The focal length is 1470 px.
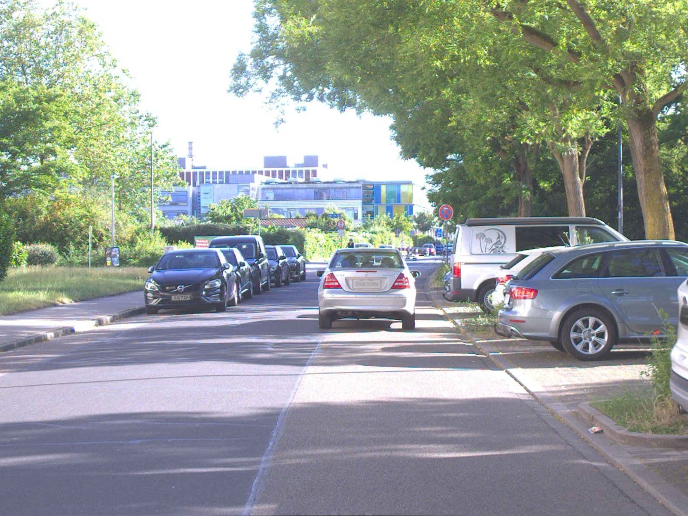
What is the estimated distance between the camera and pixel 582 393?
48.4 ft

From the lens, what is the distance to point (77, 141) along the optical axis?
78914 mm

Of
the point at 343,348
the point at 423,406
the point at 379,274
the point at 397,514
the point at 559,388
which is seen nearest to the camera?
the point at 397,514

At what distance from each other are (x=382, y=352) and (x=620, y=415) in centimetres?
815

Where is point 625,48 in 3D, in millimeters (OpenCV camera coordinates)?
(4165, -3075, 21838)

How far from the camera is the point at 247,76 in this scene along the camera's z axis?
34402 millimetres

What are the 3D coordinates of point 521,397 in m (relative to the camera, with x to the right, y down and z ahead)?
(1.74, 1.36, 14.48)

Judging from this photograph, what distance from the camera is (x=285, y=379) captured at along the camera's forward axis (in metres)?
16.0

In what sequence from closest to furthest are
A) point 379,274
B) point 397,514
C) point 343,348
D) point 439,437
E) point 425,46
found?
point 397,514, point 439,437, point 343,348, point 379,274, point 425,46

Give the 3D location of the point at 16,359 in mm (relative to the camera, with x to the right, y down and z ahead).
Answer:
(-4302, 1323, 19316)

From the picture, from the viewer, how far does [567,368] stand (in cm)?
1775

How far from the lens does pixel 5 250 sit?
36.0 m

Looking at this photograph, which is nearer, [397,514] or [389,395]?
[397,514]

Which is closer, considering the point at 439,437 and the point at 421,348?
the point at 439,437

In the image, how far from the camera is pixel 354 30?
26911mm

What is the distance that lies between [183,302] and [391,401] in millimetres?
19372

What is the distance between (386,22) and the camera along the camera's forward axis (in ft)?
88.3

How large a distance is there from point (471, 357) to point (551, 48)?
801 centimetres

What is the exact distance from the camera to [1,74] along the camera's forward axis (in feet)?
241

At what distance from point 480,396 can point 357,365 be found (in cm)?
380

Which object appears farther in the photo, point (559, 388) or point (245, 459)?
point (559, 388)

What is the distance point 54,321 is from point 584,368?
12.7m

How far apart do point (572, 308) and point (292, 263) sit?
3340 centimetres
